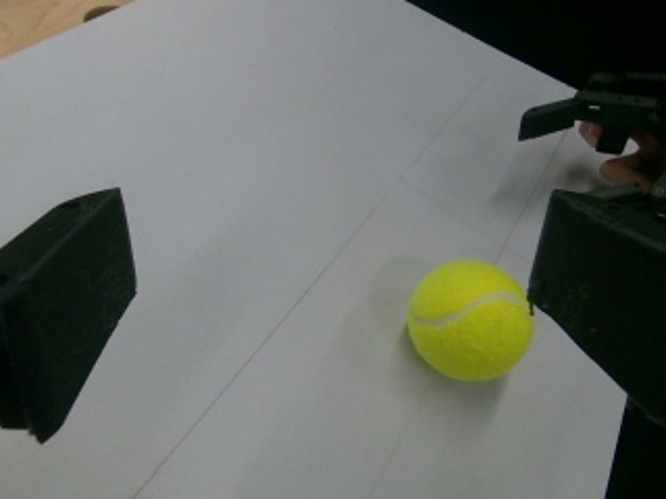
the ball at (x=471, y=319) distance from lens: 9 inches
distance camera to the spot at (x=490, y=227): 14 inches
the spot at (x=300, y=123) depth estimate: 14 inches
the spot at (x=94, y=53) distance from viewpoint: 14 inches
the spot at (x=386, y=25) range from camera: 19 inches
